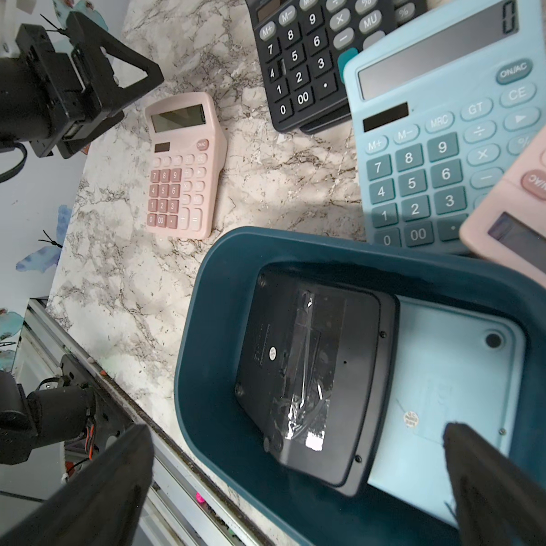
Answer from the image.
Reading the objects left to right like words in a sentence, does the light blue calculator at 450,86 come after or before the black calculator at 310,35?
after
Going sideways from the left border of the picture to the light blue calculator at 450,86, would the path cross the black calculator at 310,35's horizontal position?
yes
